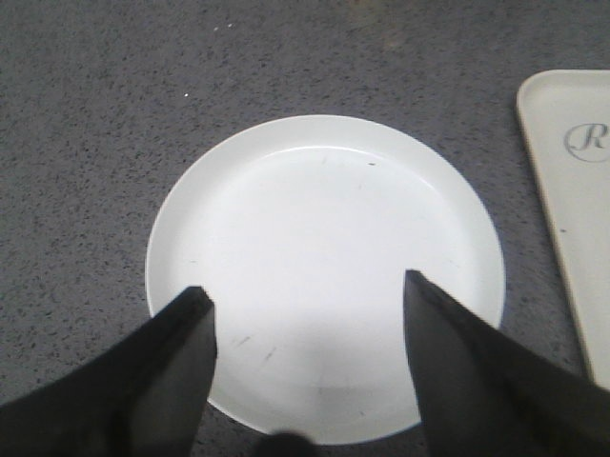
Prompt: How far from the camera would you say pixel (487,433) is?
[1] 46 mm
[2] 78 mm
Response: [2] 78 mm

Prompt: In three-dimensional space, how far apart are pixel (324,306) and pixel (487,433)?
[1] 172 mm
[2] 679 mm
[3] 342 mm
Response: [1] 172 mm

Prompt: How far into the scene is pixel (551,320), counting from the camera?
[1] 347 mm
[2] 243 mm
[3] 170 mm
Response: [2] 243 mm

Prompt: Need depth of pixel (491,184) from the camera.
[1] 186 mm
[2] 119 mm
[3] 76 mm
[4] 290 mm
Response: [4] 290 mm

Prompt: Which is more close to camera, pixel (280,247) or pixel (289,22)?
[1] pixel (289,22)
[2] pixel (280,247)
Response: [2] pixel (280,247)

